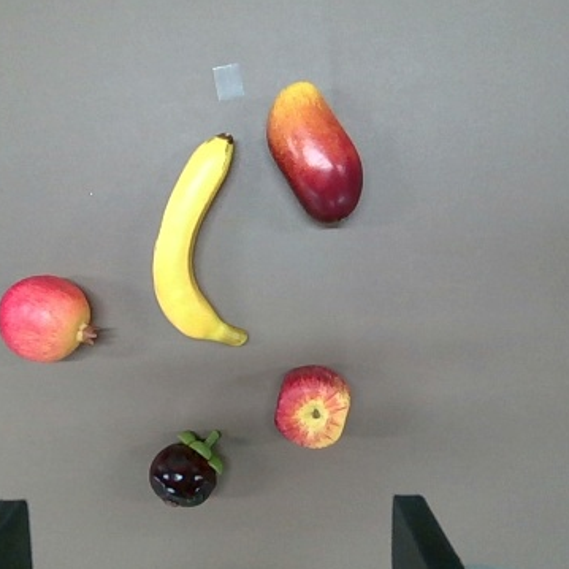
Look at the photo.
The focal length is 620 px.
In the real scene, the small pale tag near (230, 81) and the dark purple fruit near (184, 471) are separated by 13.8 inches, point to point.
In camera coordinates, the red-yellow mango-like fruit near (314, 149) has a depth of 19.7 inches.
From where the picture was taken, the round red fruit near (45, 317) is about 20.5 inches away.
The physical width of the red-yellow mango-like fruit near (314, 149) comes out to 2.5 inches.
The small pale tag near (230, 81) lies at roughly 21.6 inches from the camera.
